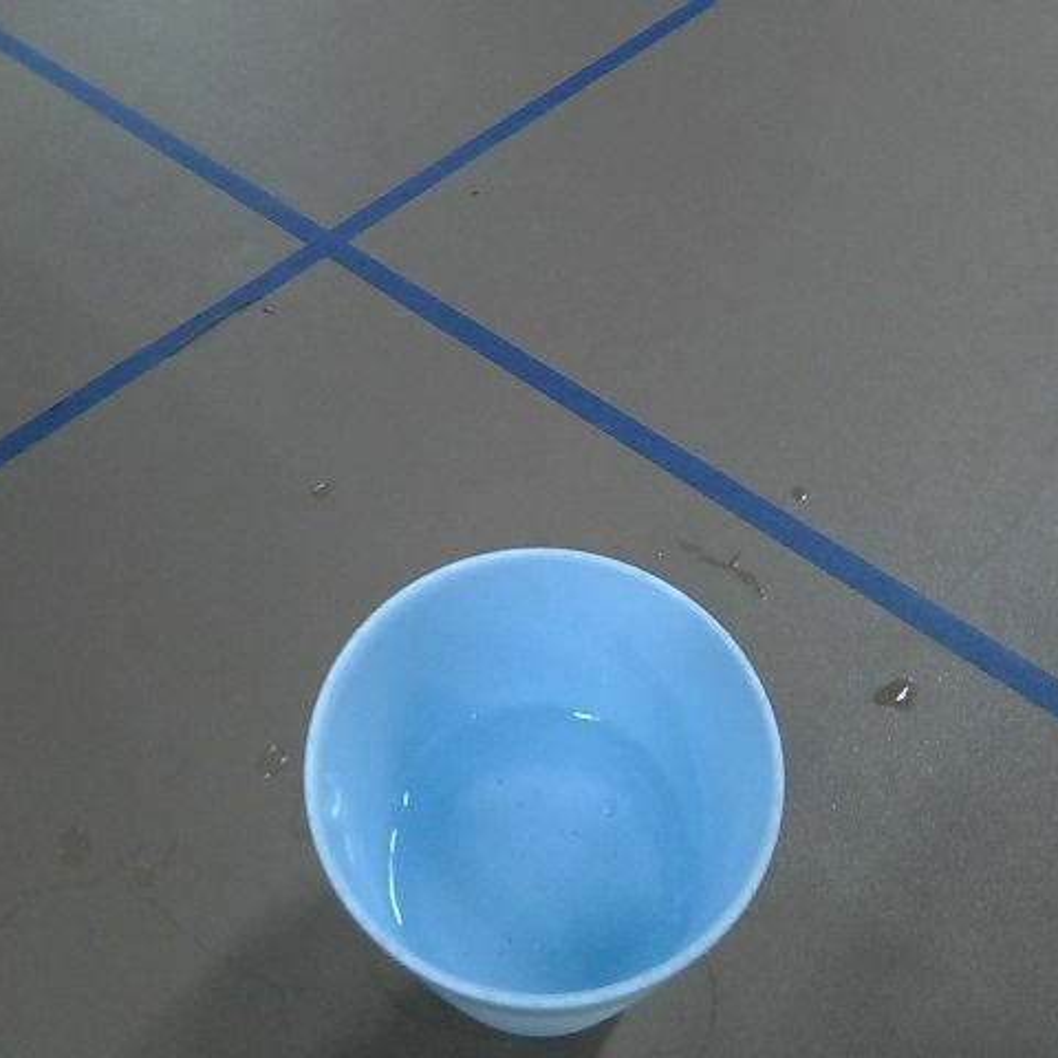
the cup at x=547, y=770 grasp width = 7.7cm
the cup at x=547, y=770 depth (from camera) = 23.5cm
